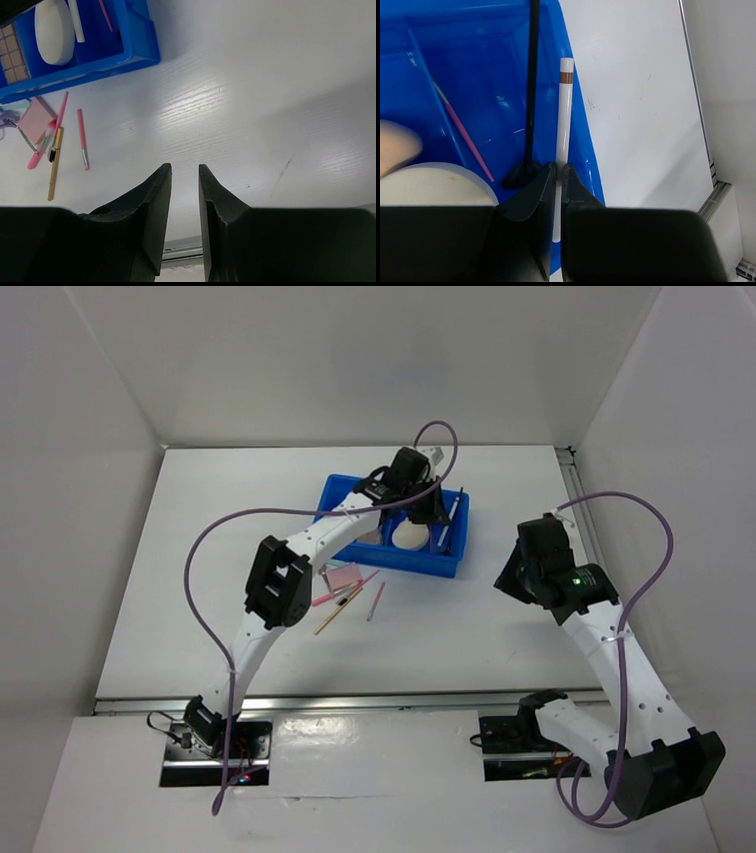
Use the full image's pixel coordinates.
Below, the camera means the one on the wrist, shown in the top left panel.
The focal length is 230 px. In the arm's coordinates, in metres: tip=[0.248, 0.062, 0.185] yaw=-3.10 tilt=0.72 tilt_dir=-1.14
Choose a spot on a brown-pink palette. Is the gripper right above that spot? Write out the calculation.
Brown-pink palette: pixel (12, 53)
Where the gripper would land: (231, 127)
Error right in the image ≈ -0.311 m
Error up in the image ≈ 0.103 m
Image right, in the arm's axes = (cos(yaw), sin(yaw)) = (cos(-3.10), sin(-3.10)) = (-0.999, -0.042)
Image up, in the arm's axes = (-sin(yaw), cos(yaw)) = (0.042, -0.999)
Move = error right × image right + error up × image up = -0.311 × (-0.999, -0.042) + 0.103 × (0.042, -0.999) = (0.315, -0.090) m
New position = tip + move = (0.248, 0.062) + (0.315, -0.090) = (0.563, -0.028) m
Length of the move = √(0.315² + (-0.090)²) = 0.328 m
Lined up (within 0.02 m)? 0.328 ≥ 0.02, so no
